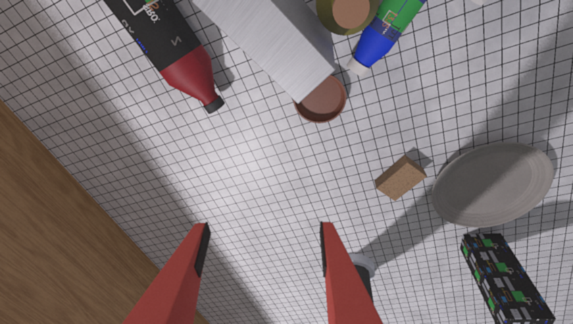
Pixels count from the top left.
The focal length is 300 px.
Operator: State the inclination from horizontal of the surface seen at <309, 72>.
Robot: about 0°
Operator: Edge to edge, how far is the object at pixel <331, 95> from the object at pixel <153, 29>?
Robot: about 0.100 m
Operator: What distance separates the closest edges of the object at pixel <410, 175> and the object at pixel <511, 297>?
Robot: about 0.177 m
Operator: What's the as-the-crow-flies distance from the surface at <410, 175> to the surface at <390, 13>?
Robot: about 0.254 m
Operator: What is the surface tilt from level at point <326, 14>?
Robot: about 61°
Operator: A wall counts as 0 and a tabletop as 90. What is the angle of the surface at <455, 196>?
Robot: about 90°
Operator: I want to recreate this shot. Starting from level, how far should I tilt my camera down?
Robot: about 55°
